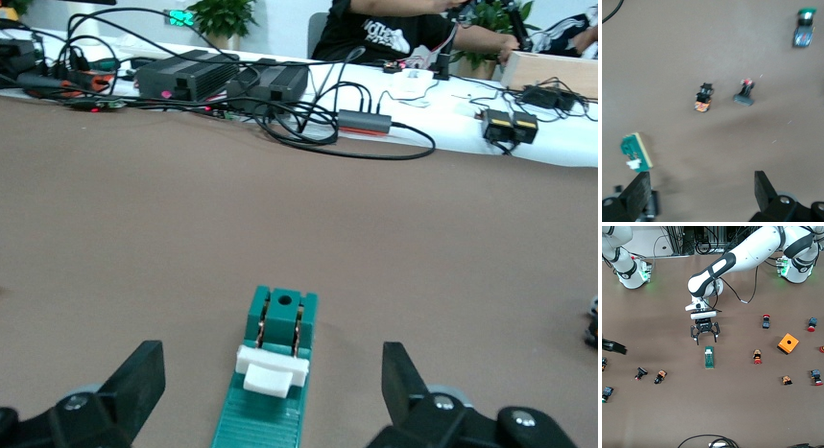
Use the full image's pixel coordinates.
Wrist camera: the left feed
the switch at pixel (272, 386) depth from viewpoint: 18.4 cm
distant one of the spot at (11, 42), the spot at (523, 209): the spot at (11, 42)
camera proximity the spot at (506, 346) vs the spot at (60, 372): the spot at (60, 372)
